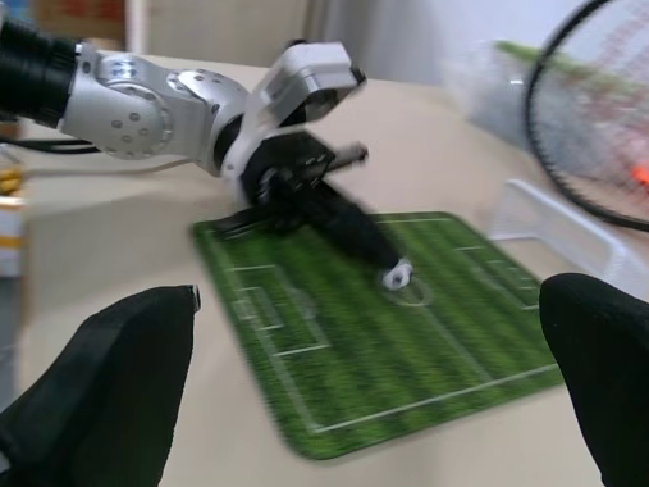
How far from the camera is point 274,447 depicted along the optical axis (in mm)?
205

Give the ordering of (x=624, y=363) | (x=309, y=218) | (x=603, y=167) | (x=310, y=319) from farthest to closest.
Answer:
(x=603, y=167) → (x=309, y=218) → (x=310, y=319) → (x=624, y=363)

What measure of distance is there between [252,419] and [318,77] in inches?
7.55

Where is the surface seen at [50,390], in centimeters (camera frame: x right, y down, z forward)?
(-3.3, 1.8, 6.2)

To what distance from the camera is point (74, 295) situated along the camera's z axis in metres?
0.269

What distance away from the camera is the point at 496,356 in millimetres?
280

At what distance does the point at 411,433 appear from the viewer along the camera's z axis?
0.222 meters

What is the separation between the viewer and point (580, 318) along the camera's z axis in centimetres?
8.3

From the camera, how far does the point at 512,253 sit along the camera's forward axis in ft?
1.328

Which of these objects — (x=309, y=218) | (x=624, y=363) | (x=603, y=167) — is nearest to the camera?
(x=624, y=363)

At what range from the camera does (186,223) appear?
1.146 ft

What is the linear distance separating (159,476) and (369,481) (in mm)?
136

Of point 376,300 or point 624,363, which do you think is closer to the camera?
point 624,363

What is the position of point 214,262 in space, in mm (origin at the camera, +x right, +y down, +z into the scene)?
(-67, 12, 316)

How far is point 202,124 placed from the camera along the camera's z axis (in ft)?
1.153

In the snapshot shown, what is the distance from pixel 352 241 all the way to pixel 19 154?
265mm

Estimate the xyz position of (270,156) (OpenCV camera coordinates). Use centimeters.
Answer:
(-3.4, -5.5, 32.6)

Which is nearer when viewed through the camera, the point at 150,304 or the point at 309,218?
the point at 150,304

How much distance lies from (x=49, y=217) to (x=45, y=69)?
88 millimetres

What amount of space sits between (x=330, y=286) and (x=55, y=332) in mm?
150

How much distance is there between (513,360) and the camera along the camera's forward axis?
0.915ft

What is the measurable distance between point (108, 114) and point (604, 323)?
32.0 cm

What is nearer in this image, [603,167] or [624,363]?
[624,363]
